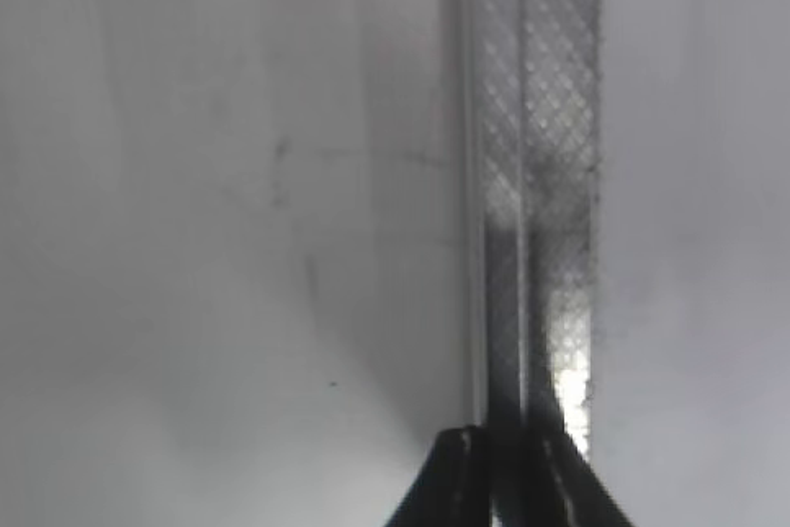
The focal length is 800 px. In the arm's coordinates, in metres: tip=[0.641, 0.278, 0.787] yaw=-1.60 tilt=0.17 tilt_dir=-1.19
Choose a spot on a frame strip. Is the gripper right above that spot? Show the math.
Frame strip: at (535, 154)
Spot straight below the gripper: (489, 481)
Offset right in the picture ~ 0.005 m
Offset up in the picture ~ 0.050 m
Picture right, in the arm's axes = (cos(yaw), sin(yaw)) = (cos(-1.60), sin(-1.60)) = (-0.029, -1.000)
Picture up, in the arm's axes = (-sin(yaw), cos(yaw)) = (1.000, -0.029)
Move = offset right * picture right + offset up * picture up = 0.005 * (-0.029, -1.000) + 0.050 * (1.000, -0.029) = (0.050, -0.006) m
Target = tip + move = (0.641, 0.278) + (0.050, -0.006) = (0.691, 0.272) m
Length of the move = sqrt(0.050**2 + (-0.006)**2) = 0.050 m
Lined up (within 0.02 m)? 0.050 >= 0.02, so no
